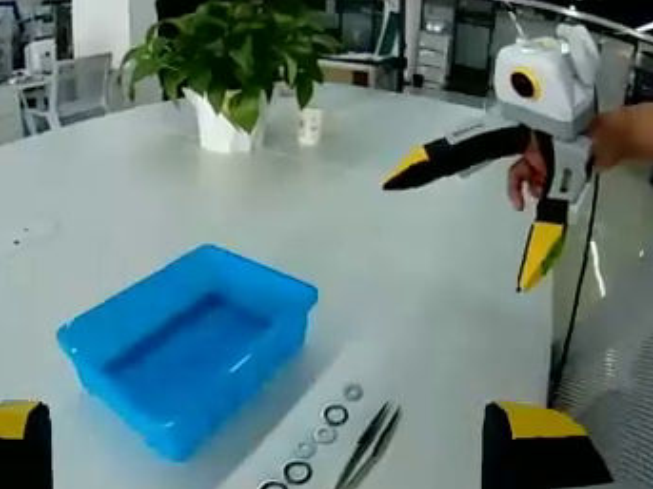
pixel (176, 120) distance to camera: 984 mm
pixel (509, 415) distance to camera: 95 mm
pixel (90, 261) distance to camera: 392 mm
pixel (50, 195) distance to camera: 533 mm
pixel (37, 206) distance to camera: 491 mm
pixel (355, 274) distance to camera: 428 mm
